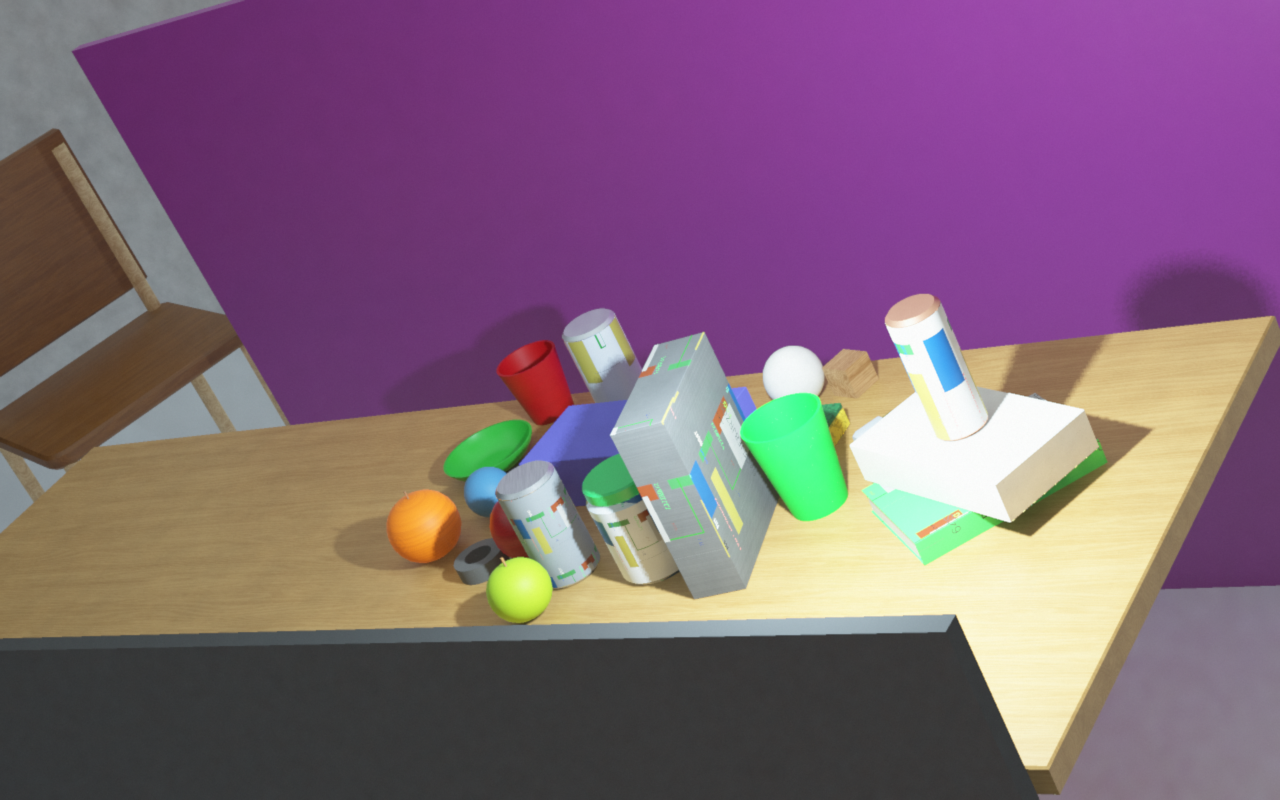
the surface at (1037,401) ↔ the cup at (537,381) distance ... 2.4 feet.
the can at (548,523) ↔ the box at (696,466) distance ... 0.7 feet.
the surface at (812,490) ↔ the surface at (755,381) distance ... 1.2 feet.
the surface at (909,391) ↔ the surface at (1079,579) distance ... 1.5 feet.
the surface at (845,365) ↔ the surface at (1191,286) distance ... 1.6 feet.
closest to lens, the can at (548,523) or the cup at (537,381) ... The can.
